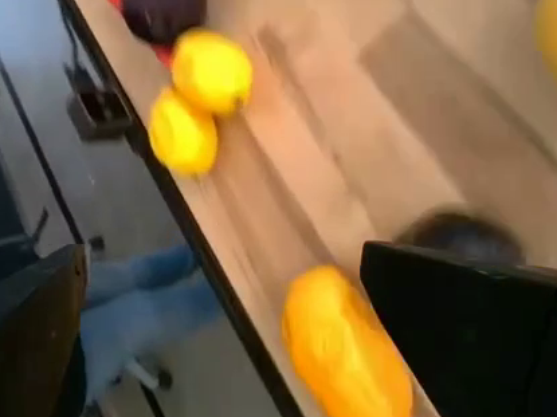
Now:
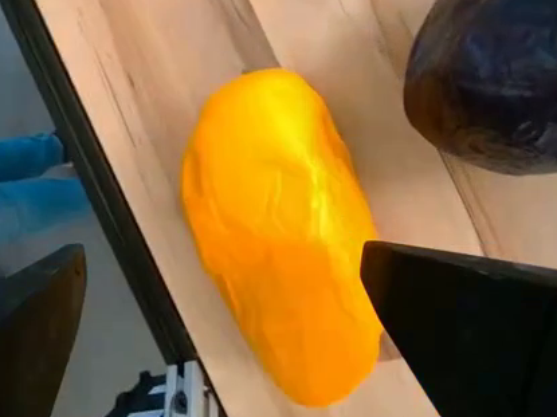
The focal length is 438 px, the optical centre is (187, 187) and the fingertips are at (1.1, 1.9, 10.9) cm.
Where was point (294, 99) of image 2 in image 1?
[336, 287]
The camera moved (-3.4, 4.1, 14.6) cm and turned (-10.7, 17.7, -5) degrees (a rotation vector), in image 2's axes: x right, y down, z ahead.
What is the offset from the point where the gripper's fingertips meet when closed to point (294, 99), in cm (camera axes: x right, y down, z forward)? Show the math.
Same point in image 1: (336, 287)
Lens distortion: small
Corrected for the turn = (336, 287) rotated by (10.7, -17.7, 5) degrees = (188, 206)
Shift in y = 206 - 99 = 107 px
Pixels from centre = 206 - 187 = 19 px
Depth = (focal length · move down - pixels from centre · move ahead) / shift = (438 · 4.1 - 19 · 14.6) / 107 = (1795.8 - 277.4) / 107 = 1518.4 / 107 = 14.2 cm
Right of the camera = (x - centre x) · depth / focal length = (294 - 187) · 14.2 / 438 = 3.5 cm
Down from the camera = (y - centre y) · depth / focal length = (99 - 187) · 14.2 / 438 = -2.9 cm
From the fingertips = (right, down, depth) - fingertips = (3.5, -2.9, 14.2) - (1.1, 1.9, 10.9) = (2.4, -4.8, 3.3) cm
Between the fingers? no
